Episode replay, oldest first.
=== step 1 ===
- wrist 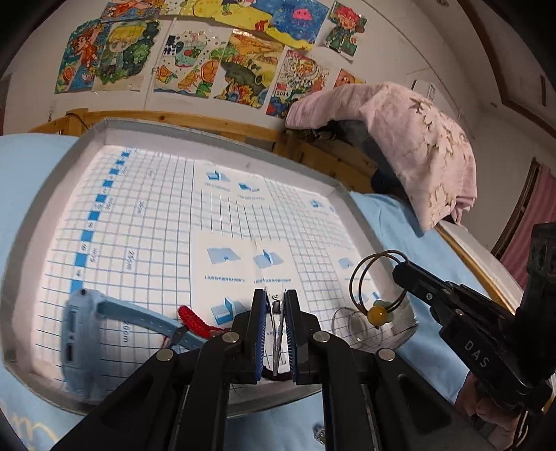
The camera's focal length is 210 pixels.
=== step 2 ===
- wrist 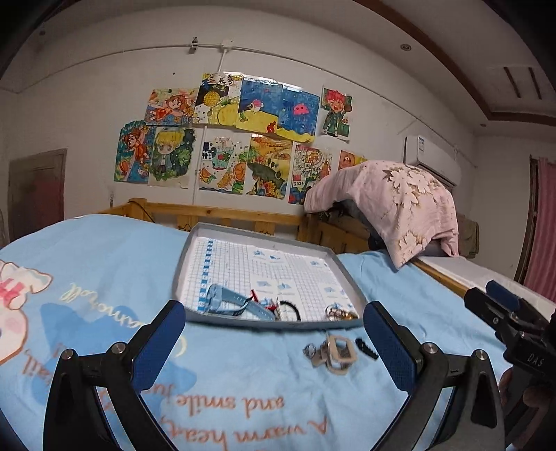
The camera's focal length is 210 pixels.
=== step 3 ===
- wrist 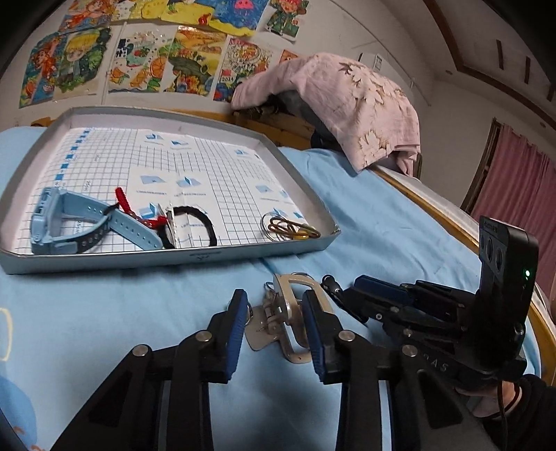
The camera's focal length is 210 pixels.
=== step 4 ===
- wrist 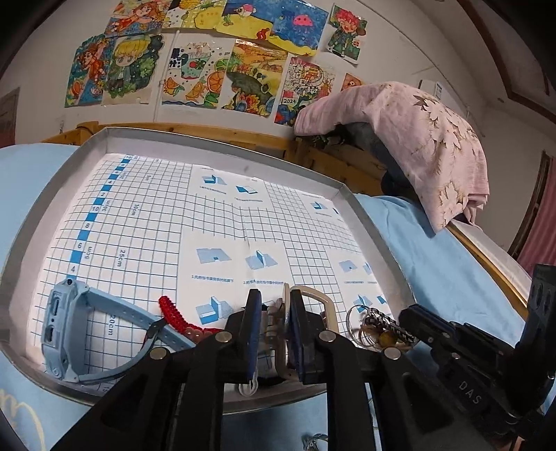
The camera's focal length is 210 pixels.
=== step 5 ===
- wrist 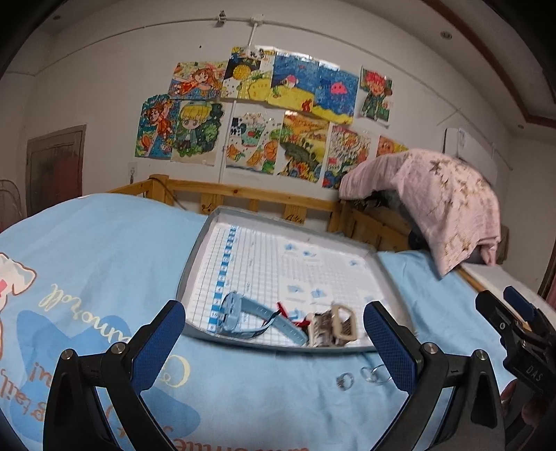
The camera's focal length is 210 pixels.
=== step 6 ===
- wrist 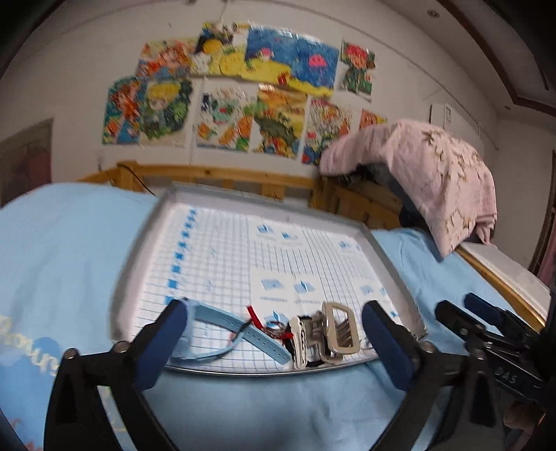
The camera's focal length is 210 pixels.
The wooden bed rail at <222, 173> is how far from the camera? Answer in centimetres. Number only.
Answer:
97.2
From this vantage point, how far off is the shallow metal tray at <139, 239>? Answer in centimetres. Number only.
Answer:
19.7
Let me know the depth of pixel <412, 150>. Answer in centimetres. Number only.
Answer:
48.1
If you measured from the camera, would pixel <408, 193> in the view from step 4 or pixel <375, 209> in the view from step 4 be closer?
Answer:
pixel <375, 209> in the view from step 4
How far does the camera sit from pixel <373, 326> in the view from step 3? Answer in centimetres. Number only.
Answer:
15.7
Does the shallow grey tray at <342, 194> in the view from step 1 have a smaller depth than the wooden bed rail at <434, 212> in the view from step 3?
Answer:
Yes
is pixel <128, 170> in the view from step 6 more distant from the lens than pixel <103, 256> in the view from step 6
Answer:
Yes
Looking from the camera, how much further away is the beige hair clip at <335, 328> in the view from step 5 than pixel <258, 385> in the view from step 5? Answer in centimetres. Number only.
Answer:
5.8
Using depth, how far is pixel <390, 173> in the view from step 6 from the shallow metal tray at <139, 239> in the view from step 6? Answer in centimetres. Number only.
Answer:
64.7
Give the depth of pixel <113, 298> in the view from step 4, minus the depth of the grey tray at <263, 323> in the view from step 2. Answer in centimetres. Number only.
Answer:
-20.9
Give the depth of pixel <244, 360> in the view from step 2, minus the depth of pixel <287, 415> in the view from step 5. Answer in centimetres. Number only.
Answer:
8.4
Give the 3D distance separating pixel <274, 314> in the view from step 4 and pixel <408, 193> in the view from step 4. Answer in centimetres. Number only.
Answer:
50.3
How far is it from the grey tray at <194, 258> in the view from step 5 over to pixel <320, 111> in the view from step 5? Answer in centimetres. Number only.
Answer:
109.0
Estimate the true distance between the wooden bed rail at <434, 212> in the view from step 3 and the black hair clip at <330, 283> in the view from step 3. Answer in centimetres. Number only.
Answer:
37.0
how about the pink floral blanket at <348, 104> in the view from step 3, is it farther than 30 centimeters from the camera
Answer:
Yes
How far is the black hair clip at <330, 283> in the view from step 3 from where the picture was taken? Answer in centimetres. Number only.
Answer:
18.6
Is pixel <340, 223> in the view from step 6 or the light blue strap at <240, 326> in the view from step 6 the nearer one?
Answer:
light blue strap at <240, 326> in the view from step 6
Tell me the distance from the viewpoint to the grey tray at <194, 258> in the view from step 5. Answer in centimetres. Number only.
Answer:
28.4
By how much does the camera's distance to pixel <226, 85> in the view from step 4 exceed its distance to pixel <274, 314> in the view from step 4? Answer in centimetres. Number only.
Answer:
61.6
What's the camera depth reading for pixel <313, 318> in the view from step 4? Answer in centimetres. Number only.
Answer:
9.6
